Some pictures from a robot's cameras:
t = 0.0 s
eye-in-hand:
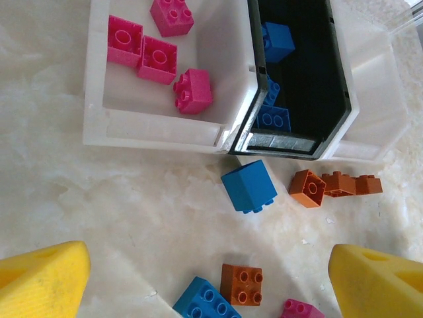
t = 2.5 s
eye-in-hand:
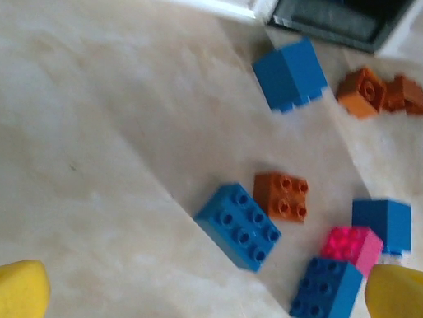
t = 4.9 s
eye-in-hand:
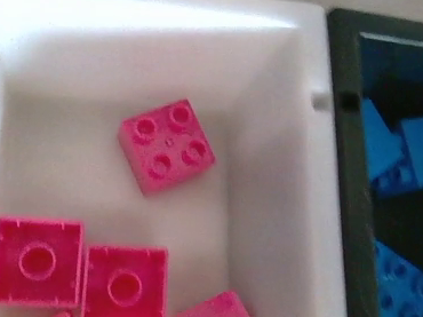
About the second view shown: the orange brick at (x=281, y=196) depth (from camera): 21.6 centimeters
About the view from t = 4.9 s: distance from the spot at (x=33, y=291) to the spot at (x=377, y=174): 15.0 centimeters
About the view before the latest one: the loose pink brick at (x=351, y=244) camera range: 23.8 centimeters
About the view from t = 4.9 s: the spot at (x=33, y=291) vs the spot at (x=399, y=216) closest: The spot at (x=33, y=291)
